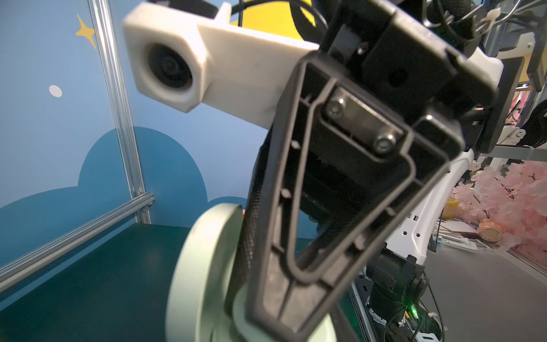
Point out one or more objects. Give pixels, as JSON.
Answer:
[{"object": "pale green oval plastic case", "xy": [204, 266]}]

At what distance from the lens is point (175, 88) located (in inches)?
3.48

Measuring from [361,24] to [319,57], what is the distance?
1.7cm

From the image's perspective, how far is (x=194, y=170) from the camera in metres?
0.624

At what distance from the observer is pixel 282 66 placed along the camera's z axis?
0.289 feet

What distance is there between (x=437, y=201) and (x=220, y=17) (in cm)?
40.0

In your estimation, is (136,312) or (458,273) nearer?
(136,312)

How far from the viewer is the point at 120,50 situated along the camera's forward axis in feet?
1.748

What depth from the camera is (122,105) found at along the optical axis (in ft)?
1.844

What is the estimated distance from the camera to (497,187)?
2.244 ft

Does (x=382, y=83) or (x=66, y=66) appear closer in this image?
(x=382, y=83)

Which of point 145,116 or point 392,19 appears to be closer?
point 392,19

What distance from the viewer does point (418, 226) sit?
0.333 m

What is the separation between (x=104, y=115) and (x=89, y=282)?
0.409 metres

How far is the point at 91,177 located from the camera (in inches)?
20.61

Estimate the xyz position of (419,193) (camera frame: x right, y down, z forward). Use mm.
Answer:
(53, 2, 67)

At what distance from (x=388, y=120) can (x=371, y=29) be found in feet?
0.102

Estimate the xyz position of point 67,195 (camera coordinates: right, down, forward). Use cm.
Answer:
(-49.9, 2.0, 47.2)
